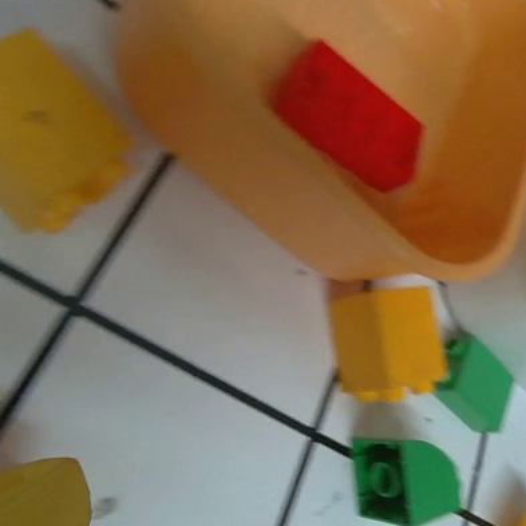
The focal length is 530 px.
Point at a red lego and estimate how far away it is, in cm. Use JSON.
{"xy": [345, 115], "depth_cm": 21.4}
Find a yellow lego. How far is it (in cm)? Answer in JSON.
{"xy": [383, 343], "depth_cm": 19.8}
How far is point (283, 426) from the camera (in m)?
0.200
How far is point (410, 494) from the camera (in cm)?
19.3
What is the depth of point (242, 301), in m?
0.199
